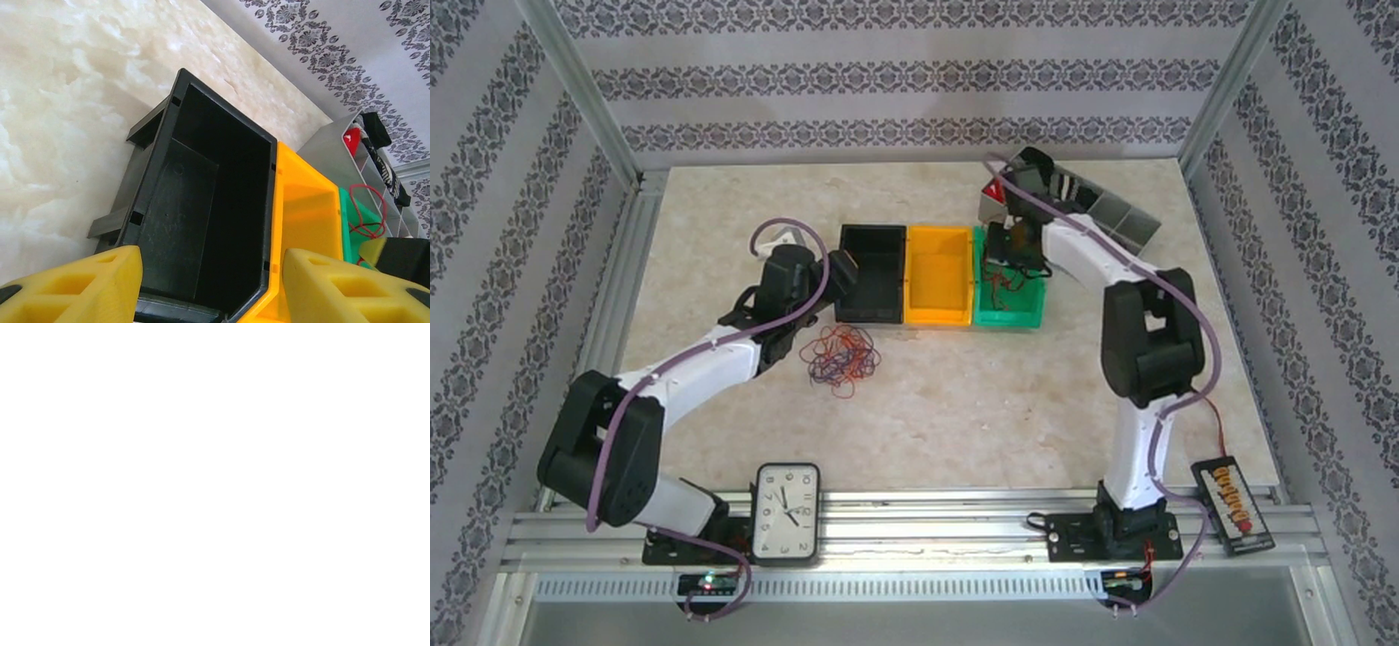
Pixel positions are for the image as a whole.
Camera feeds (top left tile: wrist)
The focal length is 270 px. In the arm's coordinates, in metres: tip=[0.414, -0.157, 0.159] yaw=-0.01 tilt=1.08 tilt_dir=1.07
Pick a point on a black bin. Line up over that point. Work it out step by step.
Black bin: at (194, 195)
Spot straight below the gripper: (83, 271)
Offset right in the picture ≈ 0.095 m
Offset up in the picture ≈ 0.077 m
Picture right, in the arm's axes = (cos(yaw), sin(yaw)) = (cos(-0.01), sin(-0.01)) = (1.000, -0.010)
Picture up, in the arm's axes = (-sin(yaw), cos(yaw)) = (0.010, 1.000)
Move = offset right × picture right + offset up × picture up = 0.095 × (1.000, -0.010) + 0.077 × (0.010, 1.000) = (0.096, 0.076) m
Target = tip + move = (0.414, -0.157) + (0.096, 0.076) = (0.510, -0.081) m
Distance to move = √(0.096² + 0.076²) = 0.122 m
Lined up already (within 0.02 m)? 0.122 ≥ 0.02, so no
